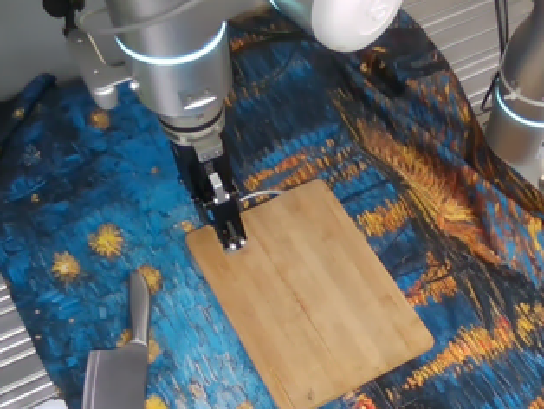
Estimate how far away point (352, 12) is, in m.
0.65
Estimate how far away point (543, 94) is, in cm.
105.9
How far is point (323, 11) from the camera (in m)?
0.65
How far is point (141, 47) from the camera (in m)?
0.69
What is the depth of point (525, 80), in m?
1.05
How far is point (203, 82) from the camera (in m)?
0.74
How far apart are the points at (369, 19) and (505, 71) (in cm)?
47.0
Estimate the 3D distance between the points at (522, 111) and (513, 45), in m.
0.09
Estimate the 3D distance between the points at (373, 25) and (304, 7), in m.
0.06
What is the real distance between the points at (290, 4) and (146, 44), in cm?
13.0
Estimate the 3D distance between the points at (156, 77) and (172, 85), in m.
0.02
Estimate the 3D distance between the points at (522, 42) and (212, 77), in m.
0.47
